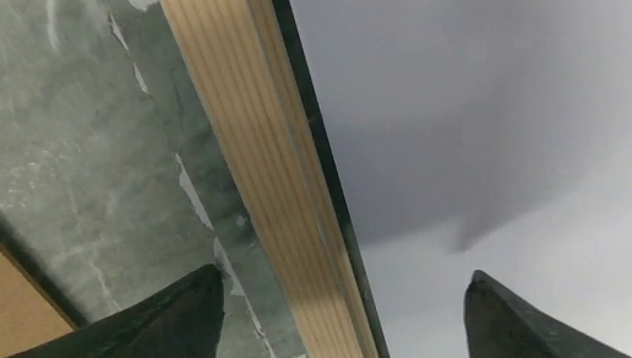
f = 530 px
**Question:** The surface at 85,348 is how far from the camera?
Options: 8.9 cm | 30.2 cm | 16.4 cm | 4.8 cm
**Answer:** 8.9 cm

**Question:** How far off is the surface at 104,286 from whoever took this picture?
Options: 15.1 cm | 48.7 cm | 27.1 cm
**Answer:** 15.1 cm

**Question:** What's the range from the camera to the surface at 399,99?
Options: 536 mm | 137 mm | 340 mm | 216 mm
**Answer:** 137 mm

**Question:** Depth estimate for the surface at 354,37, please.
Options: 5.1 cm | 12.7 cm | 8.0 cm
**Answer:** 12.7 cm

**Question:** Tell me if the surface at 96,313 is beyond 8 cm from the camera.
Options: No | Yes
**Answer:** Yes

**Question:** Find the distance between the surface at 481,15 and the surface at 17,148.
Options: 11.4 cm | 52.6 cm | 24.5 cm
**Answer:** 11.4 cm

